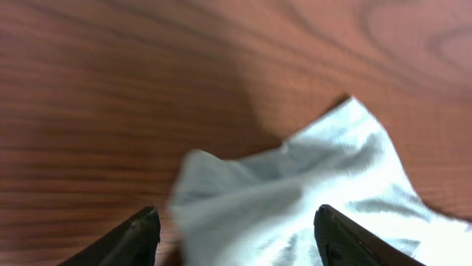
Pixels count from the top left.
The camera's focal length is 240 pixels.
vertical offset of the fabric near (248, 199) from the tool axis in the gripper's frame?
21 mm down.
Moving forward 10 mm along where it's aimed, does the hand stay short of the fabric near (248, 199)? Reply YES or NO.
YES.
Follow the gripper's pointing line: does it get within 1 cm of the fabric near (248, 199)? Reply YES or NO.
NO.
